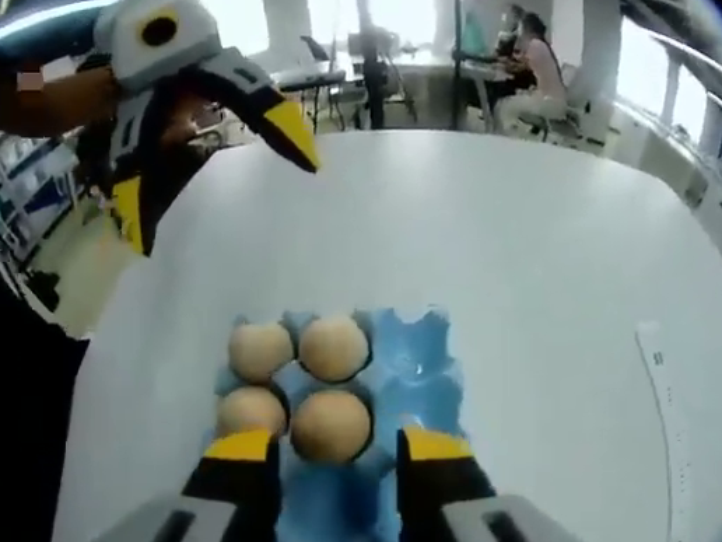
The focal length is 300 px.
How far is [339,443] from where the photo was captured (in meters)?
0.10

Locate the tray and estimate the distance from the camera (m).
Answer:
[424,369], 0.138 m

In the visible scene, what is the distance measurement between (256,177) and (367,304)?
17.4 centimetres

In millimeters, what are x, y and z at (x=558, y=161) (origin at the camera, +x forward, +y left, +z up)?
(312, -268, 151)

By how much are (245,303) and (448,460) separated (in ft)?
0.53

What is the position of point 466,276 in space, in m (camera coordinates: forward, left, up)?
(0.207, -0.078, -0.003)

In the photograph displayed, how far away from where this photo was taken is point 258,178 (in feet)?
0.88

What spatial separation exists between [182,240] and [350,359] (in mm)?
194

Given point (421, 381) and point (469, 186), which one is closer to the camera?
point (421, 381)

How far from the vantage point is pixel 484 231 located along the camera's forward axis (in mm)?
232

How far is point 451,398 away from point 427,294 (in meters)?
0.08

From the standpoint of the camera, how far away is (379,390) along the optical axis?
12.4cm

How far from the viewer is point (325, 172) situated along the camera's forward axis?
0.27 meters

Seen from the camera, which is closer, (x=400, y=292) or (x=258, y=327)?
(x=258, y=327)

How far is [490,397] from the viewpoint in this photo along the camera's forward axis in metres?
0.16

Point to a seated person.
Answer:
(535, 60)

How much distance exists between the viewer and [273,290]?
0.20 meters

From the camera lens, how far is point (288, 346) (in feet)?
0.44

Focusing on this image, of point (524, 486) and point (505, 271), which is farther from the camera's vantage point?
point (505, 271)
